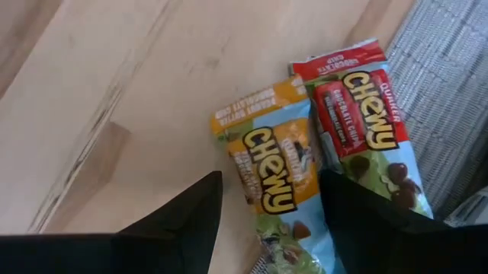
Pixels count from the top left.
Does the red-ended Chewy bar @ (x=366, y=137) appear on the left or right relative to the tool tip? right
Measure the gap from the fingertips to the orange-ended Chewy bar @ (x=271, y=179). 20 millimetres
